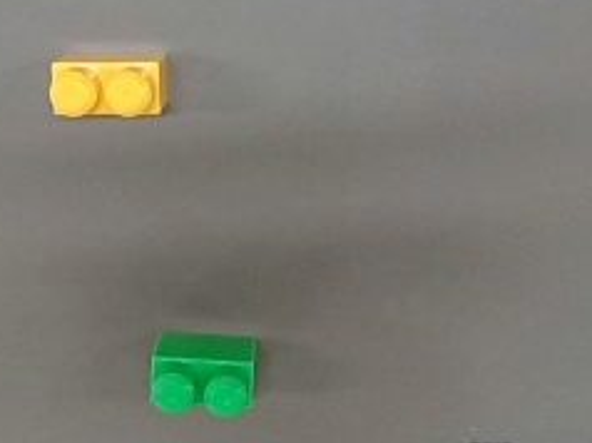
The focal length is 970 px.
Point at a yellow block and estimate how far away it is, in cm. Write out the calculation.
Location: (88, 85)
Edge pixels: (50, 85), (165, 85)
Span in the image = 165 − 50 = 115 px
True span ≈ 6.5 cm
Distance = focal length × true span / span in the image = 970 × 6.5 / 115 = 54.8 cm
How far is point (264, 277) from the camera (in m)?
0.61
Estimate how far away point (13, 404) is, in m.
0.64
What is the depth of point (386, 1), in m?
0.58
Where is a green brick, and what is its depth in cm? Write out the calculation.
Location: (210, 372)
Edge pixels: (153, 371), (254, 378)
Span in the image = √((254 − 153)² + (378 − 371)²) = 101 px
True span ≈ 6.2 cm
Distance = focal length × true span / span in the image = 970 × 6.2 / 101 = 59.5 cm
